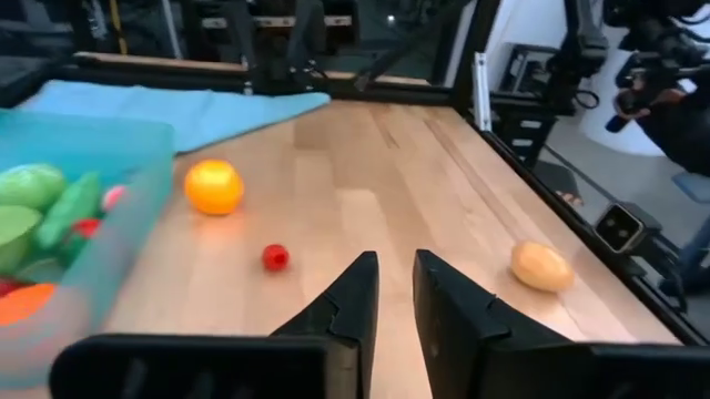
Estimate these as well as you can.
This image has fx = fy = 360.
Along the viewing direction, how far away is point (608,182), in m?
roughly 2.556 metres

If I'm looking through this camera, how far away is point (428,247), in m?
roughly 0.379 metres

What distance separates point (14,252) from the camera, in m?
roughly 0.271 metres

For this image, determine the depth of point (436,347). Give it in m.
roughly 0.078 metres

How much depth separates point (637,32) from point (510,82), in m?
roughly 2.847 metres

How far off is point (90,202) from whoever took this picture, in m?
roughly 0.322 metres

